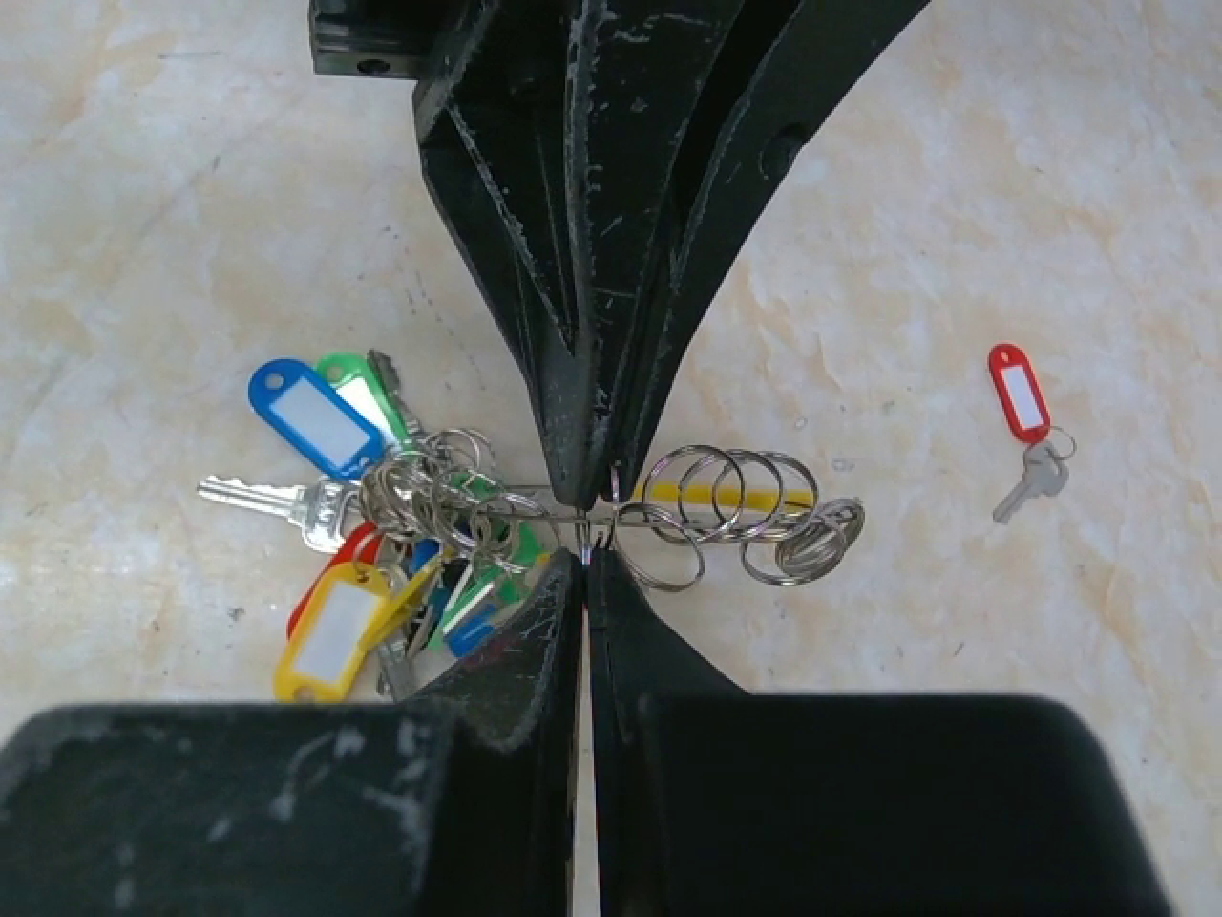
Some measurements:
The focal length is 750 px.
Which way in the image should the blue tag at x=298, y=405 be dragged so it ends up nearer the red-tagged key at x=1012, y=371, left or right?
right

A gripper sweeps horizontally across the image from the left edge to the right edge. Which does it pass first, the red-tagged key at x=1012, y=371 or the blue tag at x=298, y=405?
the blue tag

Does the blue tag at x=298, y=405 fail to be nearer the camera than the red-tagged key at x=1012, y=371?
no

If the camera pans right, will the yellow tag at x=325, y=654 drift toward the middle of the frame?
no

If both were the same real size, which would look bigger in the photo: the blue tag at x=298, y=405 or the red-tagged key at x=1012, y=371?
the blue tag

